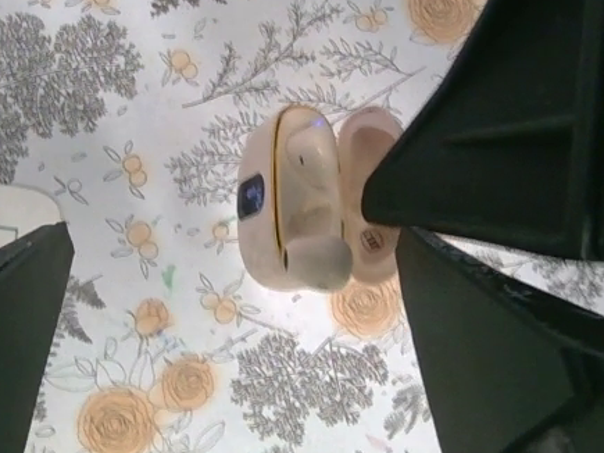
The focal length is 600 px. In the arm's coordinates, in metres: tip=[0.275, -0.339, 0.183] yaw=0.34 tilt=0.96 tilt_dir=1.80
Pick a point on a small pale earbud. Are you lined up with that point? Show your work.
Small pale earbud: pixel (317, 254)
Going straight down, the gripper lands at: (186, 223)
Gap right in the picture ≈ 0.024 m
Gap up in the picture ≈ -0.005 m
Picture right, in the arm's axes = (cos(yaw), sin(yaw)) = (cos(0.34), sin(0.34)) = (0.943, 0.333)
Picture up, in the arm's axes = (-sin(yaw), cos(yaw)) = (-0.333, 0.943)
Move = gap right × picture right + gap up × picture up = 0.024 × (0.943, 0.333) + (-0.005) × (-0.333, 0.943) = (0.024, 0.003) m
Target = tip + move = (0.275, -0.339) + (0.024, 0.003) = (0.299, -0.336) m
Distance to move = √(0.024² + 0.003²) = 0.024 m
Lined up (within 0.02 m)? 0.024 ≥ 0.02, so no
